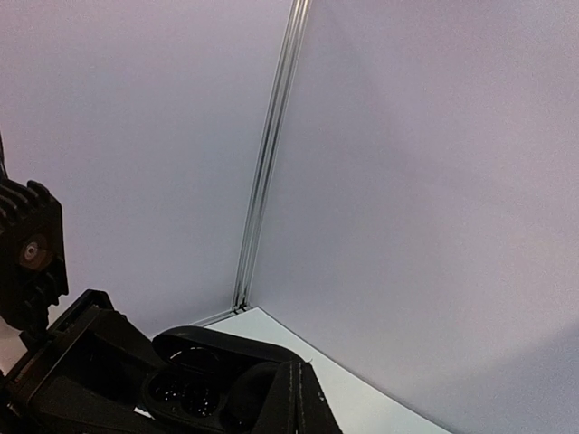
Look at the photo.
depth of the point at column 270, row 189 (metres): 0.784
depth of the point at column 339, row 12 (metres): 0.594
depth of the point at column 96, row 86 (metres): 0.416
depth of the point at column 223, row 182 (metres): 0.710
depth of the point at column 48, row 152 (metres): 0.391
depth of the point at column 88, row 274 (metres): 0.513
